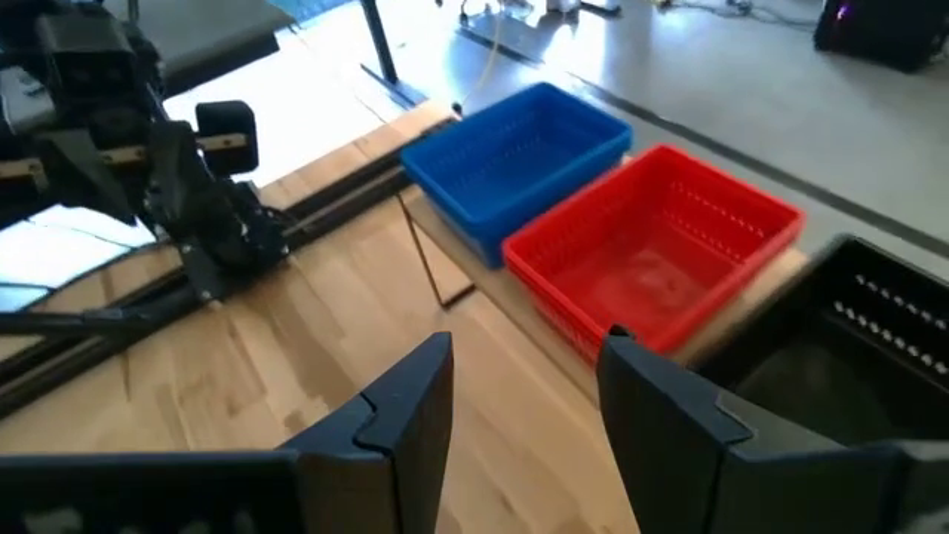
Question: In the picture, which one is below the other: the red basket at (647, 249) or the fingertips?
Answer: the fingertips

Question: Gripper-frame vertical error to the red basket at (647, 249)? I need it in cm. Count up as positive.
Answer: -6.0

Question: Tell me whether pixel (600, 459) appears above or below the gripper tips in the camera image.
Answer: below

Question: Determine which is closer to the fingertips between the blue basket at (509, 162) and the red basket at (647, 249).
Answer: red basket

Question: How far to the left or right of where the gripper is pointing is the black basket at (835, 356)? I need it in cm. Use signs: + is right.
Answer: 20.1

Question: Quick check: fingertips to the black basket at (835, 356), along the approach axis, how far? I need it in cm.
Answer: 15.3

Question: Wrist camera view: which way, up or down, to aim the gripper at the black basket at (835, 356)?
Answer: down

